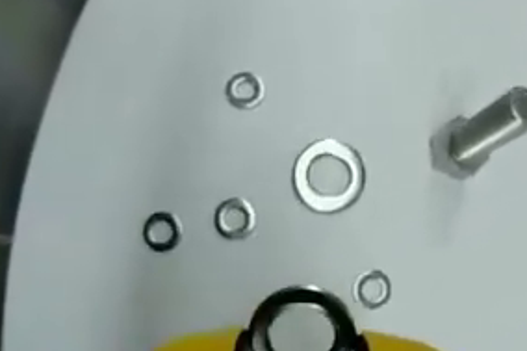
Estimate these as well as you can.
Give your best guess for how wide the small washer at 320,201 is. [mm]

36 millimeters

